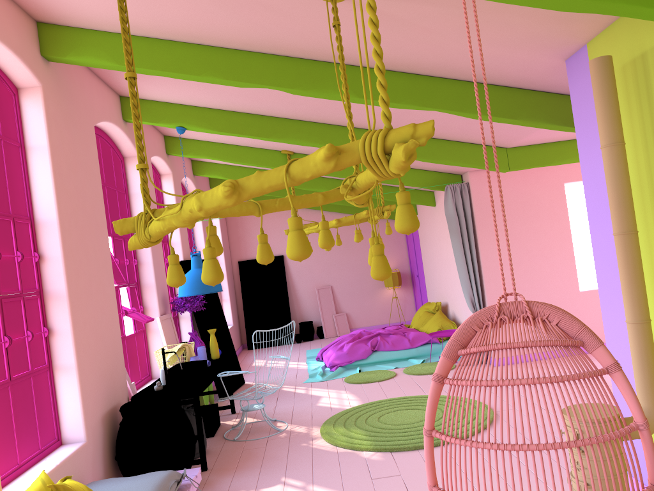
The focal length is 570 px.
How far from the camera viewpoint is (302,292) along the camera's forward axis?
14.4 meters

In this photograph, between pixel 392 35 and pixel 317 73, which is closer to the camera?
pixel 392 35

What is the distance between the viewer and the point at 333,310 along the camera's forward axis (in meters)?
14.3

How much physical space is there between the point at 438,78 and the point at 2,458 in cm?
426

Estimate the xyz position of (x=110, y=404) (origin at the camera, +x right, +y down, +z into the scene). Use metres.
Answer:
(-1.95, 1.37, 5.10)

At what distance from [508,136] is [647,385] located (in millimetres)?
3707

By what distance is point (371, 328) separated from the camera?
47.2ft

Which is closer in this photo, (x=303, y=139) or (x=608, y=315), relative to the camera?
(x=608, y=315)

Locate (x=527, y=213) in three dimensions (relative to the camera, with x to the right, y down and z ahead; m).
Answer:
(3.01, -0.58, 8.49)

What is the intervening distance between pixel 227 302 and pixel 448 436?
11.5 meters

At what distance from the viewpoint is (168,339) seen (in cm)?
712

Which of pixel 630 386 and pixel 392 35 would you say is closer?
pixel 630 386

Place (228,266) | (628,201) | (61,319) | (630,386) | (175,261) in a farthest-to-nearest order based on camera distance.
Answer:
(228,266), (61,319), (628,201), (175,261), (630,386)

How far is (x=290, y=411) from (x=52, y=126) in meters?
4.53

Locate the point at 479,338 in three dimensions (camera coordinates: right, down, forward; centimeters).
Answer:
(60, 34, 223)

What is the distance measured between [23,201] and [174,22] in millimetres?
1824

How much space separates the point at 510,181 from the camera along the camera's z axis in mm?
8488

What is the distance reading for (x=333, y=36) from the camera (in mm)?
4161

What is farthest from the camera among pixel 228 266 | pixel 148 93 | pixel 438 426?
pixel 228 266

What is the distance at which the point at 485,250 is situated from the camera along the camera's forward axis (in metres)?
8.46

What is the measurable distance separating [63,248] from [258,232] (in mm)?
9824

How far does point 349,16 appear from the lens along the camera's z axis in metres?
3.81

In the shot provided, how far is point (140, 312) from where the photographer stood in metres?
6.73
